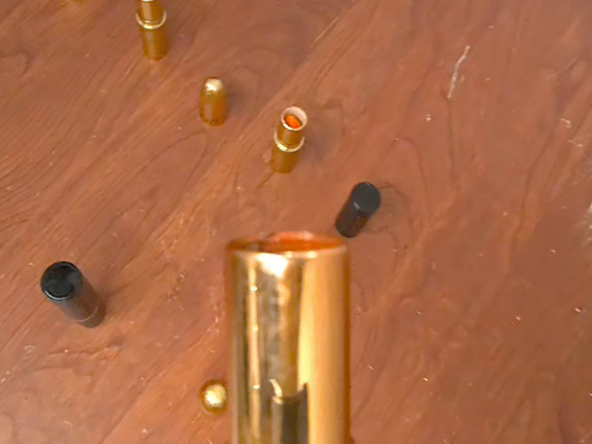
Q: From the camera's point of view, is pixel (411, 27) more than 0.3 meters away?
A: yes
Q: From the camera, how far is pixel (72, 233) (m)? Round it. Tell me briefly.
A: Approximately 0.37 meters.
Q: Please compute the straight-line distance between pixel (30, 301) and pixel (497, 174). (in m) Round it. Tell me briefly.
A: Approximately 0.34 meters.
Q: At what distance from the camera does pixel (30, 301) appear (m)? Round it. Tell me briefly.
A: Maybe 0.35 meters.
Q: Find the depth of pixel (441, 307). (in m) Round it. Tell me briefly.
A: Estimated at 0.39 meters.
